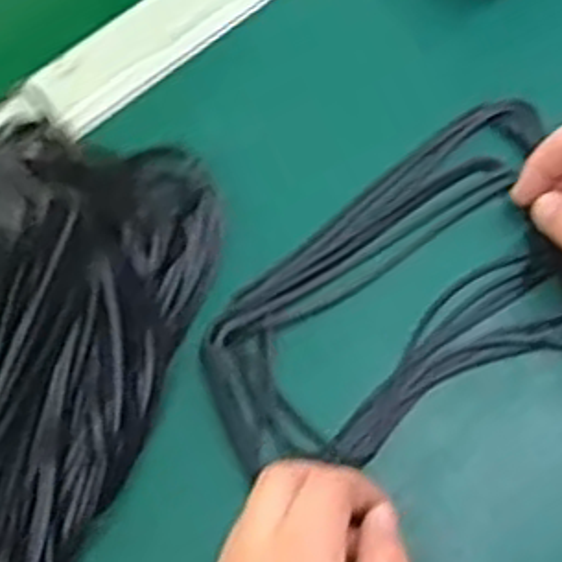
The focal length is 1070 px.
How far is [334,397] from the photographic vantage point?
0.475 m

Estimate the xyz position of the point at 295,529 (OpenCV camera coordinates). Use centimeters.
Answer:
(0.6, 9.1, 39.0)

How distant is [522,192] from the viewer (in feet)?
1.571

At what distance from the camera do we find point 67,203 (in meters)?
0.450

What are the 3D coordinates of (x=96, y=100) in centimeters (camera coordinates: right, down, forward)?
(-8.8, -8.7, 53.3)

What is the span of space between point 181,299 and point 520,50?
0.235 metres

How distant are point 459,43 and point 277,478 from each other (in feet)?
0.900

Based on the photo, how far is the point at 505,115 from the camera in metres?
0.517

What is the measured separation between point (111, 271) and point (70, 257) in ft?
0.057

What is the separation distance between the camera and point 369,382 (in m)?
0.477

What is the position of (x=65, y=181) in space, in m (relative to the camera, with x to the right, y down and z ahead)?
(-0.089, -0.041, 0.461)

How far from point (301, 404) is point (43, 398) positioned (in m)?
0.108

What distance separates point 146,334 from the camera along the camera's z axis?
0.463 metres

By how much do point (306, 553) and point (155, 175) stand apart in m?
0.192

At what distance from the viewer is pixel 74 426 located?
0.448m

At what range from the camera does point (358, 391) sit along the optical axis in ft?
1.560

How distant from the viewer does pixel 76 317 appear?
0.451m
